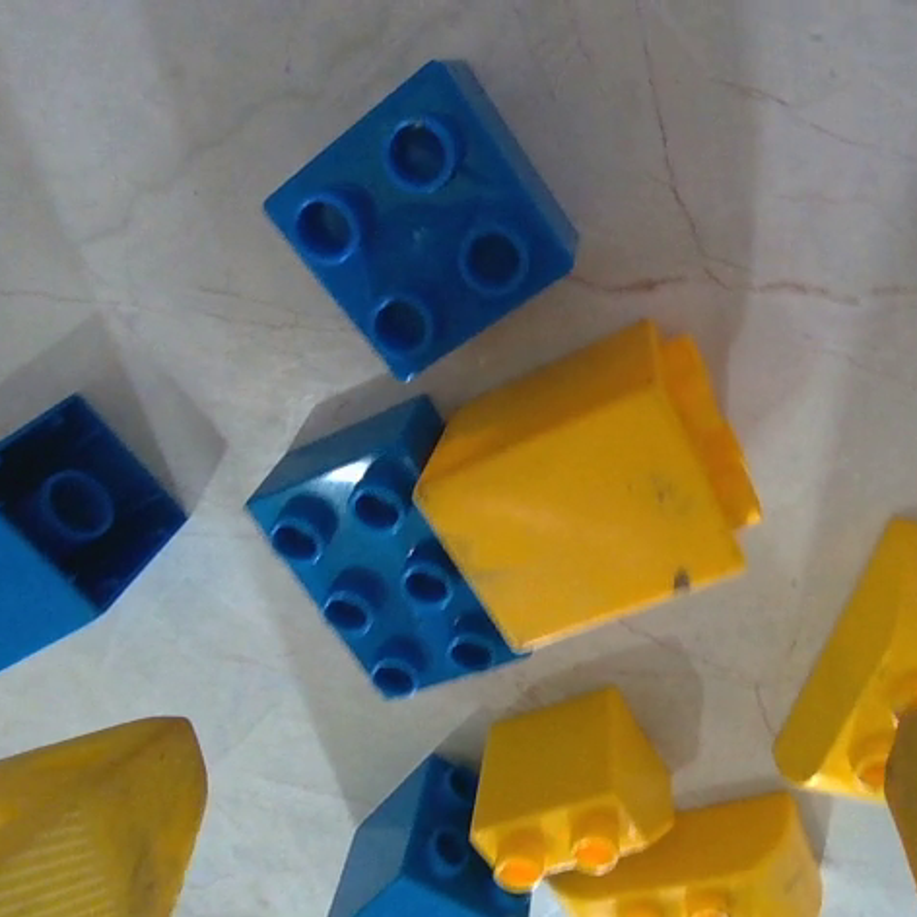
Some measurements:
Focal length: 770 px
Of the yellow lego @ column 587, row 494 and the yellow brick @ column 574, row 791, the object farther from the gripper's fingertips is the yellow brick.
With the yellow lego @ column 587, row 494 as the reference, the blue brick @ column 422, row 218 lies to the left in the picture.
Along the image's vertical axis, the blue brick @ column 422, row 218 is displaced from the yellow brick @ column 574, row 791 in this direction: up.
